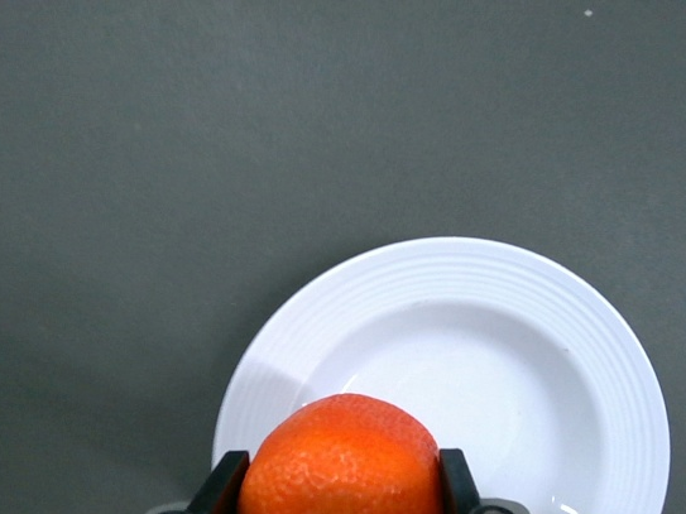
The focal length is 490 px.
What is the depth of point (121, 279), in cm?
25.2
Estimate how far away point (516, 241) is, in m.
0.262
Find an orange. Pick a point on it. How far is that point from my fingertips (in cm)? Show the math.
Where the fingertips would meet: at (345, 493), depth ≈ 16.4 cm
Orange: at (340, 502), depth ≈ 12.5 cm
Ahead = object depth − fingertip depth = 12.5 − 16.4 = -3.9 cm
Right of the fingertips ≈ 0.1 cm
Down from the fingertips ≈ -1.3 cm
Total distance = √(ahead² + right² + down²) = √((-3.9)² + 0.1² + (-1.3)²) = 4.1 cm
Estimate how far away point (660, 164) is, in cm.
26.4
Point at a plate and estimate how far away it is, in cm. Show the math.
Pixel: (471, 334)
Edges: (259, 333), (666, 417)
Size in the image = √((666 − 259)² + (417 − 333)²) = 416 px
Actual size ≈ 20.8 cm
Distance from the camera = focal length × actual size / size in the image = 490 × 20.8 / 416 = 24.5 cm
